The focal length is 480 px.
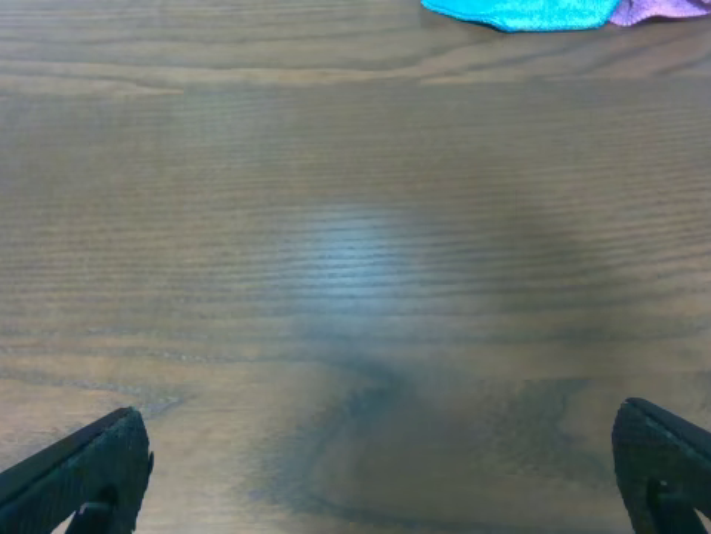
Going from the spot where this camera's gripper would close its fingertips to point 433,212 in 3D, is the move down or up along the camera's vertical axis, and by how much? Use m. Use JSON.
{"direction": "up", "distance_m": 0.061}

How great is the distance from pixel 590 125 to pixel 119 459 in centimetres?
26.8

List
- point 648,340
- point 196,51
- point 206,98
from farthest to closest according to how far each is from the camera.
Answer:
point 196,51
point 206,98
point 648,340

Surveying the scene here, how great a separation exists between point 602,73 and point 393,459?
0.252 metres

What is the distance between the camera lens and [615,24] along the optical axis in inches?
11.90

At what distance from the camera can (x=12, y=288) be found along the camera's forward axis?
21.9 cm

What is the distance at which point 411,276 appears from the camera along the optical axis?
216 millimetres

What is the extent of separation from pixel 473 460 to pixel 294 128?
18.8 cm

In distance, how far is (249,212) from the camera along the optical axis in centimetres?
23.6

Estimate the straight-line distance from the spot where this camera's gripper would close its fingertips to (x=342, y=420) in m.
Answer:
0.094

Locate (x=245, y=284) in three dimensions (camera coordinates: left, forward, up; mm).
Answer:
(49, 216, -8)

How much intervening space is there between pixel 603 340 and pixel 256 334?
0.477 ft

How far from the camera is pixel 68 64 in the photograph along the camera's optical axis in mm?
297

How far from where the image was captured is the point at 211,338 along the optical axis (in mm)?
203

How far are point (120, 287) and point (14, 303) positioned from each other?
0.152ft

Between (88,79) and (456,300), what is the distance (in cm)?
25.3

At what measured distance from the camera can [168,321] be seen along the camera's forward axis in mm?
208

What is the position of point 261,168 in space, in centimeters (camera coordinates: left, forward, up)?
(4.8, 25.0, 5.1)

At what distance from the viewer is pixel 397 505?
0.170 m

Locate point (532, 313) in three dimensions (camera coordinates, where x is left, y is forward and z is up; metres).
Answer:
(-0.076, 0.205, -0.020)

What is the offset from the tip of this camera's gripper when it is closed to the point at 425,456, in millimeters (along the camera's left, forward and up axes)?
(-24, 83, -36)

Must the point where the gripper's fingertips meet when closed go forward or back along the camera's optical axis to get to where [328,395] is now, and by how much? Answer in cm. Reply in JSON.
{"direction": "forward", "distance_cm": 9.5}

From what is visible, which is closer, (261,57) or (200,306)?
(200,306)

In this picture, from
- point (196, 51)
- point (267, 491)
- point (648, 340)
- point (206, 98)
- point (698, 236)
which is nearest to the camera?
point (267, 491)

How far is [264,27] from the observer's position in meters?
0.311

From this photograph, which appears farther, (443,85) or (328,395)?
(443,85)

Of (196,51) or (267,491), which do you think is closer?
(267,491)
